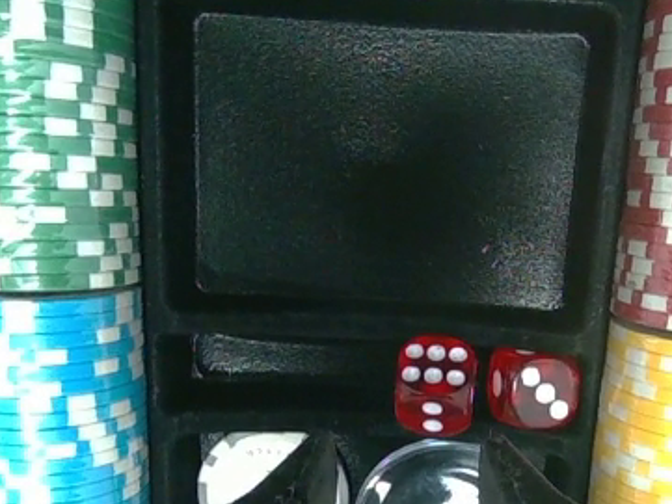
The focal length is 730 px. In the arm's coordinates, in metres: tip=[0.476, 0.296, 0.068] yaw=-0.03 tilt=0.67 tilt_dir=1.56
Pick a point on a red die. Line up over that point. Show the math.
Red die: at (438, 365)
Spot straight below the gripper: (407, 425)
Offset right in the picture ≈ 0.007 m
Offset up in the picture ≈ 0.014 m
Picture right, in the arm's axes = (cos(yaw), sin(yaw)) = (cos(-0.03), sin(-0.03)) = (1.000, -0.030)
Picture up, in the arm's axes = (-sin(yaw), cos(yaw)) = (0.030, 1.000)
Move = offset right × picture right + offset up × picture up = 0.007 × (1.000, -0.030) + 0.014 × (0.030, 1.000) = (0.007, 0.014) m
New position = tip + move = (0.476, 0.296) + (0.007, 0.014) = (0.483, 0.310) m
Distance to move = √(0.007² + 0.014²) = 0.016 m
Lined up already (within 0.02 m)? 0.016 < 0.02, so yes
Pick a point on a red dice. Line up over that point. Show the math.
Red dice: at (533, 389)
Spot straight below the gripper: (407, 425)
Offset right in the picture ≈ 0.028 m
Offset up in the picture ≈ 0.009 m
Picture right, in the arm's axes = (cos(yaw), sin(yaw)) = (cos(-0.03), sin(-0.03)) = (1.000, -0.030)
Picture up, in the arm's axes = (-sin(yaw), cos(yaw)) = (0.030, 1.000)
Move = offset right × picture right + offset up × picture up = 0.028 × (1.000, -0.030) + 0.009 × (0.030, 1.000) = (0.028, 0.008) m
New position = tip + move = (0.476, 0.296) + (0.028, 0.008) = (0.504, 0.304) m
Distance to move = √(0.028² + 0.008²) = 0.029 m
Lined up already (within 0.02 m)? 0.029 ≥ 0.02, so no
